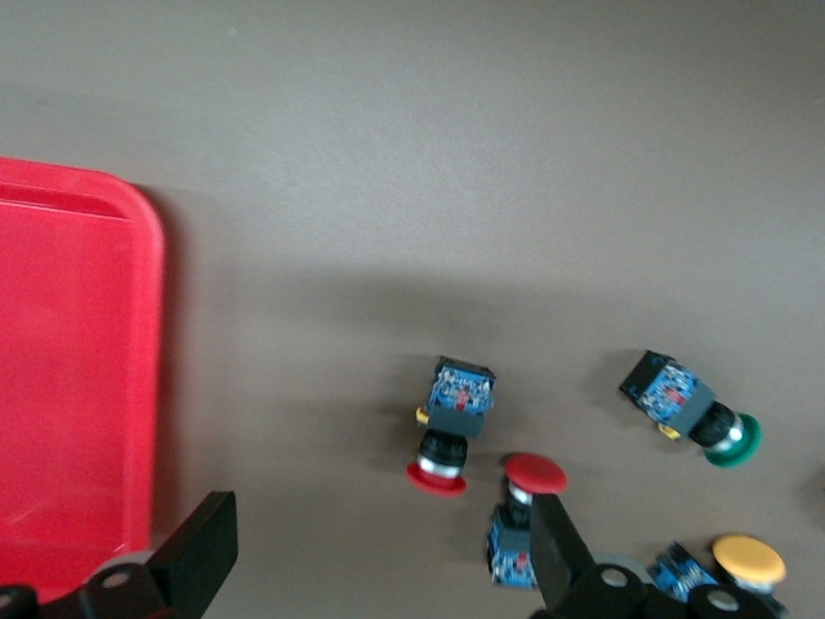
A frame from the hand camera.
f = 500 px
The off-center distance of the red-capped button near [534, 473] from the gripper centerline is 8 cm right.
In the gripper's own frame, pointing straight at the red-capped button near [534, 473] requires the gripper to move down.
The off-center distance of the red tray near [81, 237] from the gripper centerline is 19 cm left.
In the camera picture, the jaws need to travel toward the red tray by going up.
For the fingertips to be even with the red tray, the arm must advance 14 cm.
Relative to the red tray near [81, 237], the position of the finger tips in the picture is lower.
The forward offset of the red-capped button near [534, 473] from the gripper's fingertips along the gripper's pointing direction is 14 cm.
